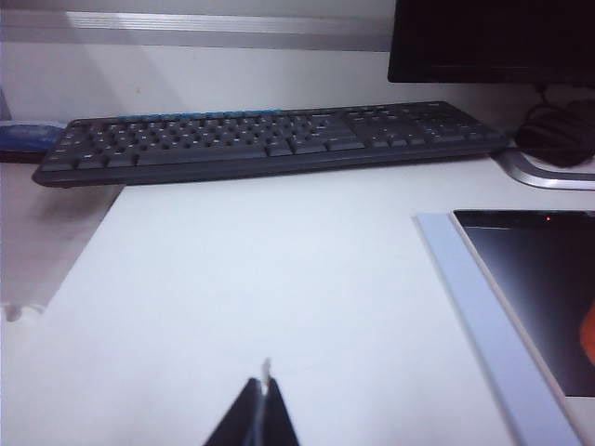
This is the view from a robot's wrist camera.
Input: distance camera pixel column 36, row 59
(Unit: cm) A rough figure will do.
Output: The distance from the camera to pixel column 36, row 59 is 53 cm.
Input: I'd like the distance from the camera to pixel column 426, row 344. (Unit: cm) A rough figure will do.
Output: Relative to the camera, pixel column 426, row 344 sits at a depth of 23 cm.
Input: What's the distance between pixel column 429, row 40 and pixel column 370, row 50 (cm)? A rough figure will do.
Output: From pixel column 429, row 40 to pixel column 370, row 50 it is 19 cm.
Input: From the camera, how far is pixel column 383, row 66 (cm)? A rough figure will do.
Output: Pixel column 383, row 66 is at a depth of 55 cm.
